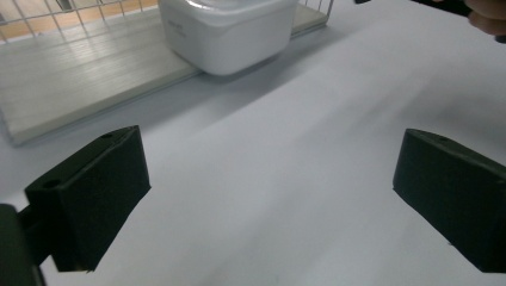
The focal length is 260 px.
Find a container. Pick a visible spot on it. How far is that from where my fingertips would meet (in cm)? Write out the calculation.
Where the fingertips would meet: at (276, 147), depth: about 11.2 cm
Container: at (226, 32), depth: about 21.4 cm
Ahead = object depth - fingertip depth = 21.4 - 11.2 = 10.2 cm
Right of the fingertips: about -3.2 cm
Down from the fingertips: about -9.4 cm
Distance = sqrt(ahead^2 + right^2 + down^2) = sqrt(10.2^2 + (-3.2)^2 + (-9.4)^2) = 14.2 cm
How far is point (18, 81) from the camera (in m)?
0.23
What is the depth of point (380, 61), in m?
0.33
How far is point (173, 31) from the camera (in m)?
0.25
